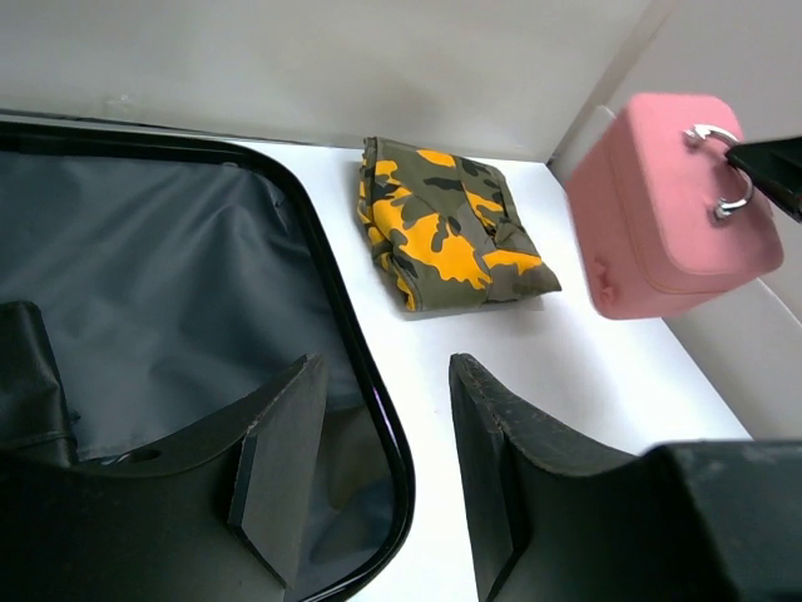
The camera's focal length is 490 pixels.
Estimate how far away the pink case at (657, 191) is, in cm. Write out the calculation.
True span ≈ 19.9 cm
Edges: (625, 104), (700, 304)
Apparent span = √((700 − 625)² + (304 − 104)²) = 214 px
Distance from the camera = focal length × true span / apparent span = 490 × 19.9 / 214 = 45.6 cm
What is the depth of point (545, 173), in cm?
98.2
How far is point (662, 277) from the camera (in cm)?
42.5
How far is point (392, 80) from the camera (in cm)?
71.8
